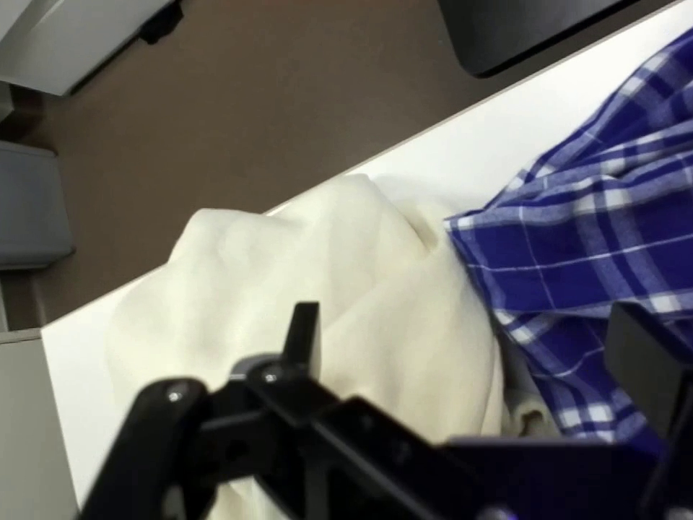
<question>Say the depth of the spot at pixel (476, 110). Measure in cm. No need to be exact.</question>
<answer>I'd say 35 cm.</answer>
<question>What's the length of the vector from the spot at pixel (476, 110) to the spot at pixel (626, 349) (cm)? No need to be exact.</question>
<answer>Looks like 24 cm.</answer>
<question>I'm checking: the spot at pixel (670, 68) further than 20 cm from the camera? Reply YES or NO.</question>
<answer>YES</answer>
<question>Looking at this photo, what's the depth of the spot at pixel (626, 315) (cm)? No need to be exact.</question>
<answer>It's 14 cm away.</answer>
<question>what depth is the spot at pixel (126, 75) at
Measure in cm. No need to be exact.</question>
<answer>It's roughly 210 cm from the lens.</answer>
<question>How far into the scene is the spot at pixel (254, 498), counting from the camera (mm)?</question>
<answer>Approximately 264 mm.</answer>
